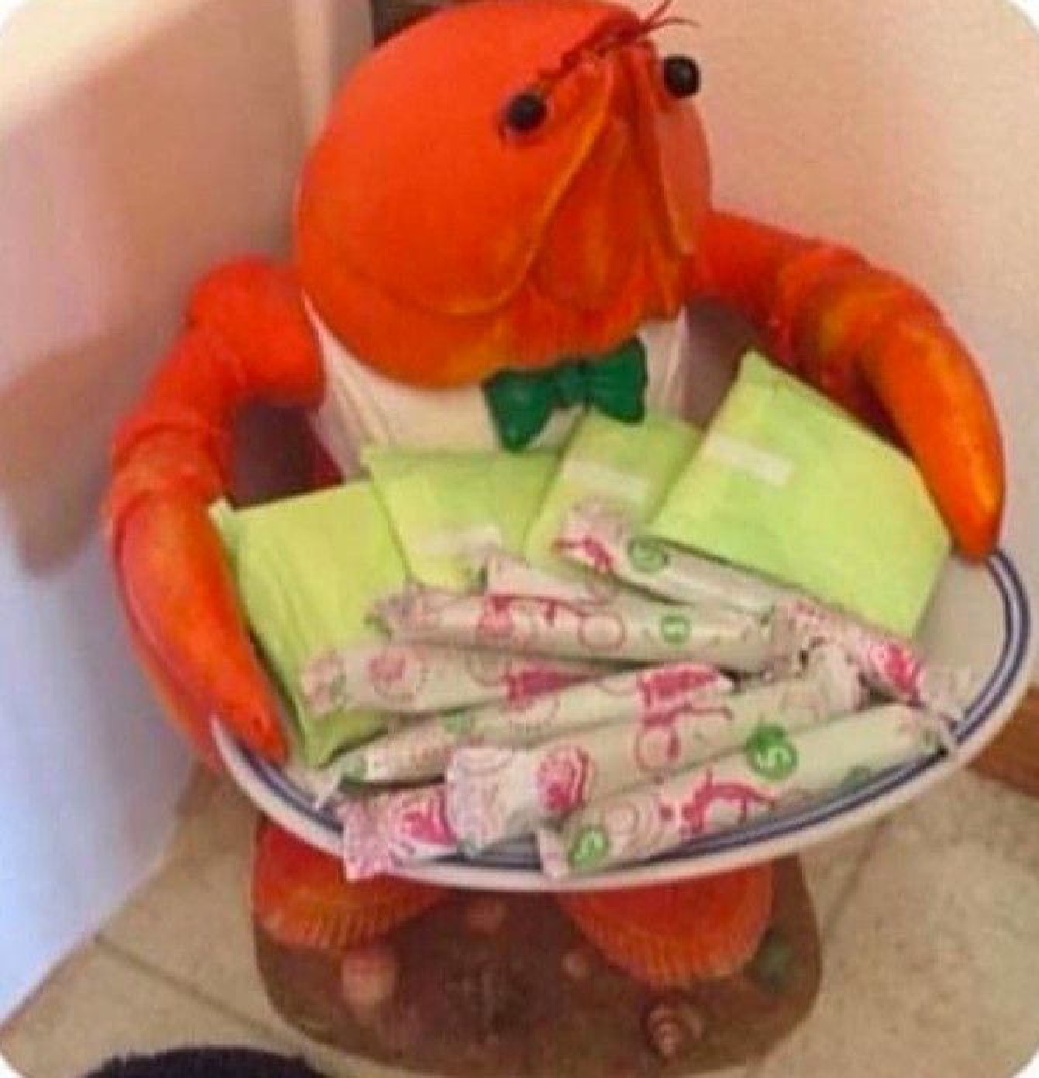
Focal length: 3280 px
[request] Quick one: the pink floral wrapper at x=631, y=753 or the green bow tie, which is bigger?
[reply] The pink floral wrapper
[request] camera to the white shirt front distance pls
Report lengths in centimeters.
[reply] Approximately 109.5 centimetres
